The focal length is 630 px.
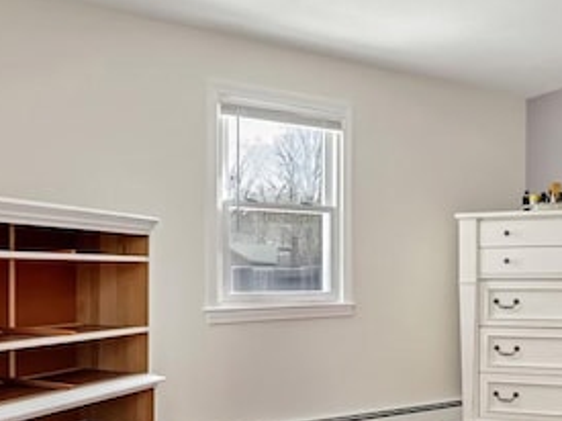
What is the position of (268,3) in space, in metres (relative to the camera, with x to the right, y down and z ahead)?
(-0.05, -0.94, 3.09)

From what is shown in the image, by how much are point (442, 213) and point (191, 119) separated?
1757 mm

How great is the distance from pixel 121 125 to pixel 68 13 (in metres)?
0.53

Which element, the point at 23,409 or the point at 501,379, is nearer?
the point at 23,409

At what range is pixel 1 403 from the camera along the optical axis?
2077 millimetres

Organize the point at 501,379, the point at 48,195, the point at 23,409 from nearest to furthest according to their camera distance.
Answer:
the point at 23,409 → the point at 48,195 → the point at 501,379

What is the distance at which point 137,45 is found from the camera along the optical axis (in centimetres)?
325

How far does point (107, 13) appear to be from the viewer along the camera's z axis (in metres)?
3.19

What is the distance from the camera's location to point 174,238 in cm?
323

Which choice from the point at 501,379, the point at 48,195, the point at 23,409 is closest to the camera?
the point at 23,409

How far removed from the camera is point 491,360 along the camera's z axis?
3561 millimetres

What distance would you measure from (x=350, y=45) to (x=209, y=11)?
2.76ft

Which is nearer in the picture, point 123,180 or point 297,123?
point 123,180

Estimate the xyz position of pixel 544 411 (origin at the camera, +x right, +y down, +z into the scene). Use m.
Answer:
(1.50, 1.14, 3.40)

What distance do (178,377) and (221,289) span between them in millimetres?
510

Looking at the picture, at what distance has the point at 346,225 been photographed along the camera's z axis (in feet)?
12.3

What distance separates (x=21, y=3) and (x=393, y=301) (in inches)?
98.7

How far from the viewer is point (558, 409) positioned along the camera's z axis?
3371mm

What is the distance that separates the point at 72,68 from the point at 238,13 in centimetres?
82

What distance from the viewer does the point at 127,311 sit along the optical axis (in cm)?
275

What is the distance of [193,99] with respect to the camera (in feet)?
11.0

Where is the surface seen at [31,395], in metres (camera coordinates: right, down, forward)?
(-0.89, 0.67, 2.24)
